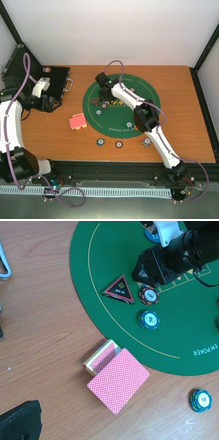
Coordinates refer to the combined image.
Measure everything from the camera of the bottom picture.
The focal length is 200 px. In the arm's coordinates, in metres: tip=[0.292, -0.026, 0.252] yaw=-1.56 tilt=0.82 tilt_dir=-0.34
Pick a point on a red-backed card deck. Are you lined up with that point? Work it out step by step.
Red-backed card deck: pixel (117, 378)
Going straight down, the gripper lands at: (79, 410)
Error right in the picture: about 0.053 m
Error up in the picture: about 0.049 m
Picture right, in the arm's axes = (cos(yaw), sin(yaw)) = (cos(-1.56), sin(-1.56)) = (0.011, -1.000)
Picture up, in the arm's axes = (-sin(yaw), cos(yaw)) = (1.000, 0.011)
Move = error right * picture right + error up * picture up = 0.053 * (0.011, -1.000) + 0.049 * (1.000, 0.011) = (0.050, -0.052) m
Goal = tip + move = (0.292, -0.026) + (0.050, -0.052) = (0.342, -0.078) m
Length of the move = sqrt(0.050^2 + (-0.052)^2) = 0.072 m
Lined up (within 0.02 m)? 0.072 >= 0.02, so no
